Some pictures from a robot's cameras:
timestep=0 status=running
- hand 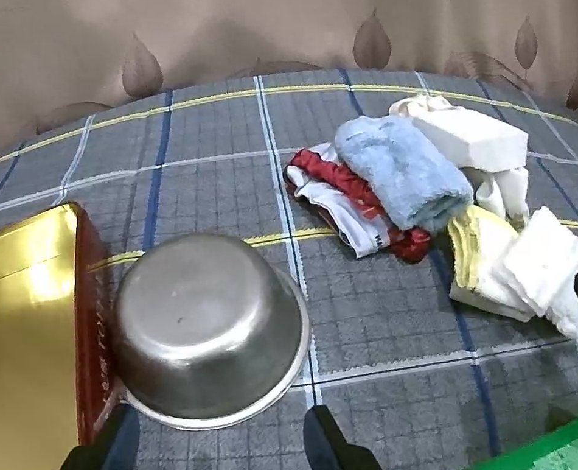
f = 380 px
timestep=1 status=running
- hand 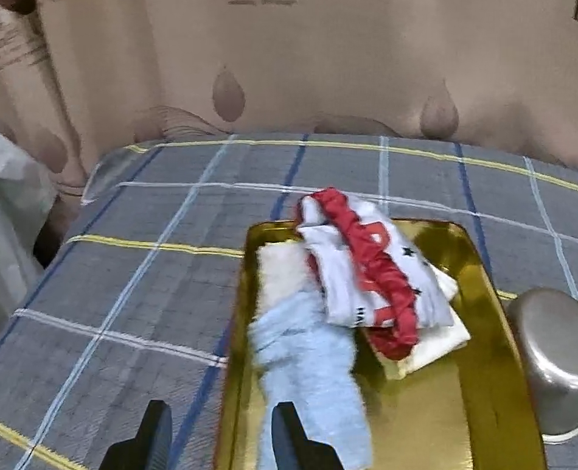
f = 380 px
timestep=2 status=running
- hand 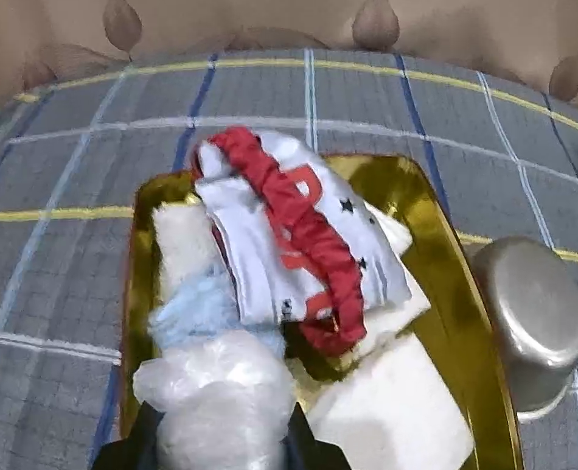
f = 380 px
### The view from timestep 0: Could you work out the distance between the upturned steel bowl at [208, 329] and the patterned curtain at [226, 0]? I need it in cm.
Straight line: 36.4 cm.

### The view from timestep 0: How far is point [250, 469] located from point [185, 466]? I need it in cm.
That's roughly 3.4 cm.

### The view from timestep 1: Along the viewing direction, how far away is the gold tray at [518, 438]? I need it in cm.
The camera is 16.1 cm from the gold tray at [518, 438].

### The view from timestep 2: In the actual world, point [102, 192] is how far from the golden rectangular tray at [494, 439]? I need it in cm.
Roughly 30.7 cm in a straight line.

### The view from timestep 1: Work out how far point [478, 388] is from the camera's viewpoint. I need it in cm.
Point [478, 388] sits about 21.3 cm away.

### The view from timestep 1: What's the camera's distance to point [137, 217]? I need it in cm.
I'd estimate 38.8 cm.

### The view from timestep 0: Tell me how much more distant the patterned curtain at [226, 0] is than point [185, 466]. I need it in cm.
Roughly 19.9 cm.

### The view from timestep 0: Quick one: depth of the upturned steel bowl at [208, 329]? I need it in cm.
It's about 17.4 cm away.

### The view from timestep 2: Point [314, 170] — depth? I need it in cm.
I'd estimate 19.4 cm.

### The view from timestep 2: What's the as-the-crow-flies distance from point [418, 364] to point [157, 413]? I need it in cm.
About 11.3 cm, straight-line.

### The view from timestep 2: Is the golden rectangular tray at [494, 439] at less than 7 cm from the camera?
no

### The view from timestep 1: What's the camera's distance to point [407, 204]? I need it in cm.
37.9 cm or so.

